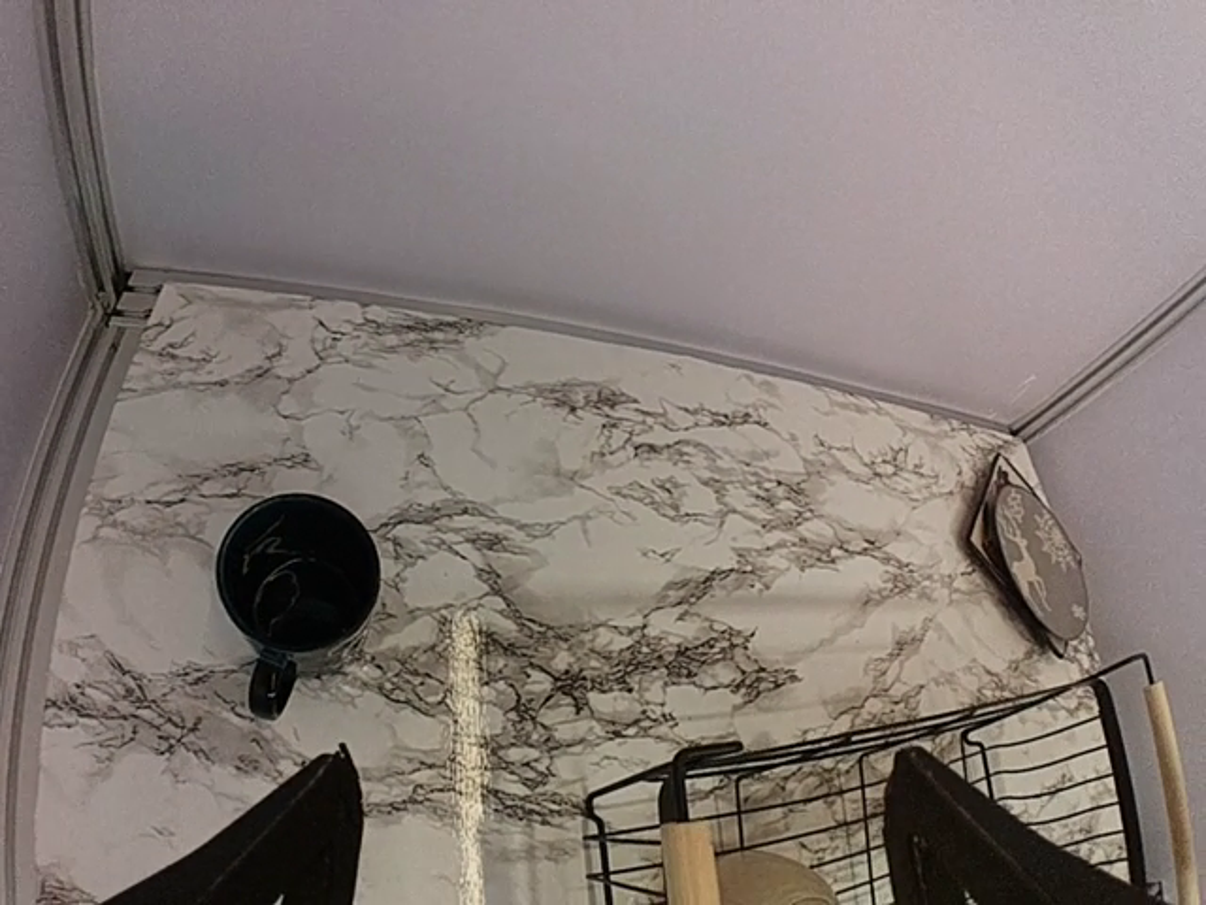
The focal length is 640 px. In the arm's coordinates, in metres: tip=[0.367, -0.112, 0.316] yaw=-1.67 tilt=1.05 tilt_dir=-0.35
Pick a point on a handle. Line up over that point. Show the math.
Handle: pixel (274, 677)
Going straight down, the gripper lands at: (423, 812)
Error right in the picture ≈ -0.089 m
Error up in the picture ≈ 0.056 m
Picture right, in the arm's axes = (cos(yaw), sin(yaw)) = (cos(-1.67), sin(-1.67)) = (-0.099, -0.995)
Picture up, in the arm's axes = (-sin(yaw), cos(yaw)) = (0.995, -0.099)
Move = error right × picture right + error up × picture up = -0.089 × (-0.099, -0.995) + 0.056 × (0.995, -0.099) = (0.065, 0.083) m
Target = tip + move = (0.367, -0.112) + (0.065, 0.083) = (0.432, -0.029) m
Length of the move = √(0.065² + 0.083²) = 0.105 m
Already lined up (within 0.02 m)? 0.105 ≥ 0.02, so no
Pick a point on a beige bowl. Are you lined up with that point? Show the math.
Beige bowl: pixel (756, 877)
Going straight down, the gripper lands at: (423, 812)
Error right in the picture ≈ 0.188 m
Error up in the picture ≈ -0.041 m
Picture right, in the arm's axes = (cos(yaw), sin(yaw)) = (cos(-1.67), sin(-1.67)) = (-0.099, -0.995)
Picture up, in the arm's axes = (-sin(yaw), cos(yaw)) = (0.995, -0.099)
Move = error right × picture right + error up × picture up = 0.188 × (-0.099, -0.995) + (-0.041) × (0.995, -0.099) = (-0.059, -0.183) m
Target = tip + move = (0.367, -0.112) + (-0.059, -0.183) = (0.308, -0.295) m
Length of the move = √((-0.059)² + (-0.183)²) = 0.192 m
Lined up (within 0.02 m)? 0.192 ≥ 0.02, so no
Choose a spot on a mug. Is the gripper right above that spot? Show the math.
Mug: pixel (298, 564)
Going straight down, the gripper lands at: (423, 812)
Error right in the picture ≈ -0.093 m
Error up in the picture ≈ 0.134 m
Picture right, in the arm's axes = (cos(yaw), sin(yaw)) = (cos(-1.67), sin(-1.67)) = (-0.099, -0.995)
Picture up, in the arm's axes = (-sin(yaw), cos(yaw)) = (0.995, -0.099)
Move = error right × picture right + error up × picture up = -0.093 × (-0.099, -0.995) + 0.134 × (0.995, -0.099) = (0.143, 0.079) m
Target = tip + move = (0.367, -0.112) + (0.143, 0.079) = (0.510, -0.033) m
Length of the move = √(0.143² + 0.079²) = 0.163 m
Lined up (within 0.02 m)? 0.163 ≥ 0.02, so no
